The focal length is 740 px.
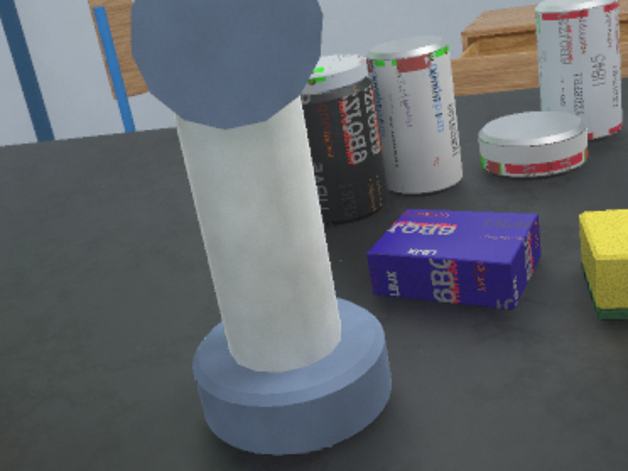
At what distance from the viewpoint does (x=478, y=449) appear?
13.43 inches

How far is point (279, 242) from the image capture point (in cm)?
33.1

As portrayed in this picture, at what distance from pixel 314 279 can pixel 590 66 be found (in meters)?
0.411

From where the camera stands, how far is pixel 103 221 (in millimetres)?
696

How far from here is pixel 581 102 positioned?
65.7 centimetres

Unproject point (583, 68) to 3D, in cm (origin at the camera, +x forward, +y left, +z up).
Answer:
(64.5, -22.7, 14.3)

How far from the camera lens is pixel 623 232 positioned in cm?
42.4

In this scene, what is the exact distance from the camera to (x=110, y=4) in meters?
1.736

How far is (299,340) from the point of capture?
1.152 feet

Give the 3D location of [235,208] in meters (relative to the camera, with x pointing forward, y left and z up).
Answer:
(0.323, 0.035, 0.012)

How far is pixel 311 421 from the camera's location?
13.52 inches

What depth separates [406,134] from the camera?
0.599 meters

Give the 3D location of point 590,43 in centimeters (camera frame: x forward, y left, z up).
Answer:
(63.6, -23.0, 16.2)
